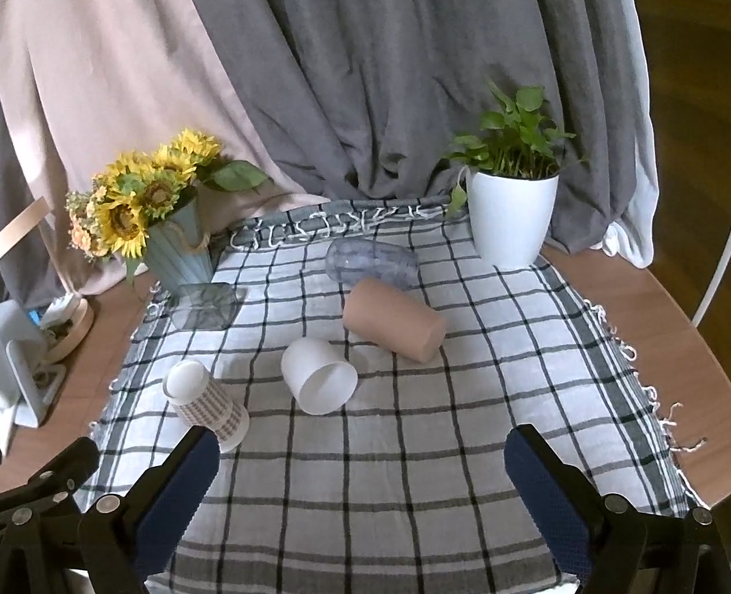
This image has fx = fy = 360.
What is the distance between the camera and the spot at pixel (x=61, y=373) (centimetres)? Just the number.
Answer:
46.4
Quick check: how far is the spot at pixel (x=107, y=380) from the spot at pixel (x=457, y=170) (centimetres)? Just the number.
Answer:
71.6
Estimate the camera's range to the spot at pixel (x=426, y=241). Measure in centimetres. Just the number.
Answer:
59.9
how far is the spot at pixel (x=426, y=241) from the spot at pixel (x=382, y=177) in real life
Measure in centimetres. Just the number.
Answer:
14.8
what depth is the spot at pixel (x=382, y=177) at
Measure in centimetres. Just the number.
Answer:
62.9
